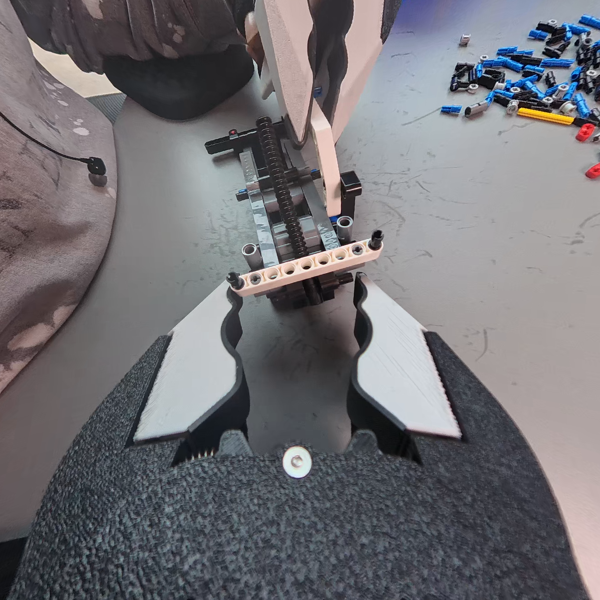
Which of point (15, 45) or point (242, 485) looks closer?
point (242, 485)

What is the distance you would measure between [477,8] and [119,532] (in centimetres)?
48.7

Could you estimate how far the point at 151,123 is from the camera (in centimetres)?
26.4

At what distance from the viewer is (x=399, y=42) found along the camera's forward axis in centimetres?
27.1

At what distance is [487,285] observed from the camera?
0.165 m

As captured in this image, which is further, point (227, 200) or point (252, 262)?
point (227, 200)

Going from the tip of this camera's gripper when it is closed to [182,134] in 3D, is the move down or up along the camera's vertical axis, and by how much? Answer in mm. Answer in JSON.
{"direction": "up", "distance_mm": 152}

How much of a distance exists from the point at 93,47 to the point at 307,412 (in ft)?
1.297

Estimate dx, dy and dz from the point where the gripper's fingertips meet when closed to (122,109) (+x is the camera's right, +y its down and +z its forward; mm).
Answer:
(-196, -196, 126)

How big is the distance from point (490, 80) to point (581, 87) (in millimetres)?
74

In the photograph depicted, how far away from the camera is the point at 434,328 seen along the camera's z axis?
158mm

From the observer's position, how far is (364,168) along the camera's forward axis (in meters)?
0.212

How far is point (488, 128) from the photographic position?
0.700 feet

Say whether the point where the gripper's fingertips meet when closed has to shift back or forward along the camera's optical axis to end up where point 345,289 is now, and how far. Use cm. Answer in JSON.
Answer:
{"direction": "forward", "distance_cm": 2.2}

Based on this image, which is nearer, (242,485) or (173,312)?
(242,485)

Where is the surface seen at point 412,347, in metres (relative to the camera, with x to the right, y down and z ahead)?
(0.038, 0.016, 0.086)

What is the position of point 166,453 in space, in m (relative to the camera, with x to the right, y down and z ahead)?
(-0.030, 0.034, 0.056)

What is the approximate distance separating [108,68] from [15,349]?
11.84 inches

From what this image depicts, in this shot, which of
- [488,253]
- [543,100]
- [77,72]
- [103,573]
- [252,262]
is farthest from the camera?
[77,72]

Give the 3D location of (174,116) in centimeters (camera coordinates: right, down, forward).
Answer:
(-12.8, -18.8, 25.8)

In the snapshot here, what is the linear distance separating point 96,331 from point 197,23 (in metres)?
0.280

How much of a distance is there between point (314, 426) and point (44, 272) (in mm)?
208

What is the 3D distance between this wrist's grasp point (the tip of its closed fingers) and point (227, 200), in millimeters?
113

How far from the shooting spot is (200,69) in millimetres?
257

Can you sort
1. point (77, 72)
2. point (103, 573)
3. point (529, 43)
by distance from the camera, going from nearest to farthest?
1. point (103, 573)
2. point (529, 43)
3. point (77, 72)

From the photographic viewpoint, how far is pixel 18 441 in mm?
158

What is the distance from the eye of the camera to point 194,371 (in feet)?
0.250
